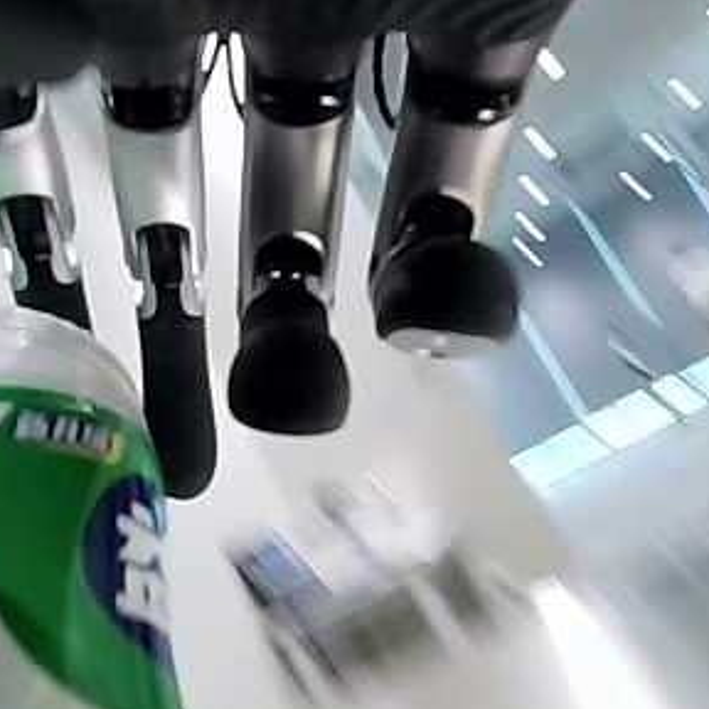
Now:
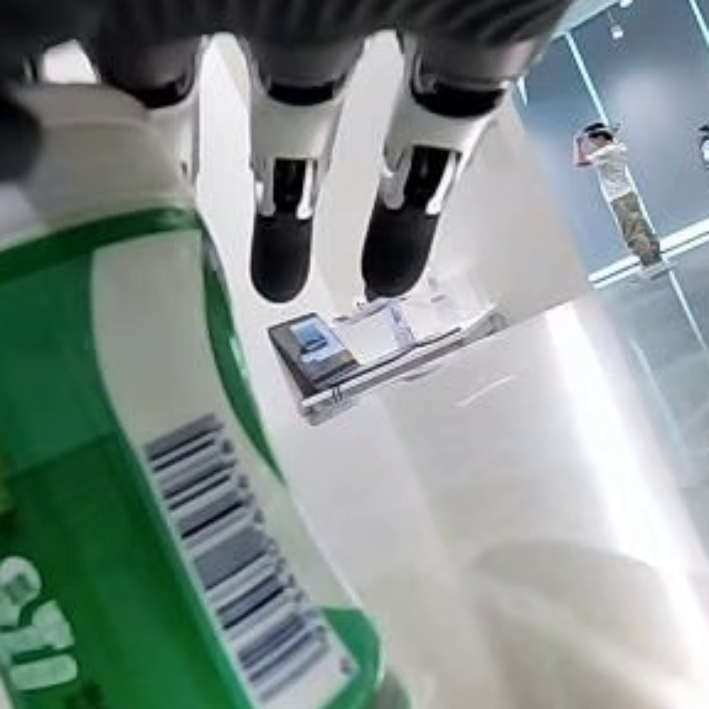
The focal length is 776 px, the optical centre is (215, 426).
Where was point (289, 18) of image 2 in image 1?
on the gripper
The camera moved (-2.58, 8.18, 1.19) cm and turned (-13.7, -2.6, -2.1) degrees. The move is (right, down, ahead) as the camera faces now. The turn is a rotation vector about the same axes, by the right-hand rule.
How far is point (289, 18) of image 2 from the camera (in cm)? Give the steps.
In image 1: it moves with the camera, so can't triangulate
Depth: about 7.8 cm
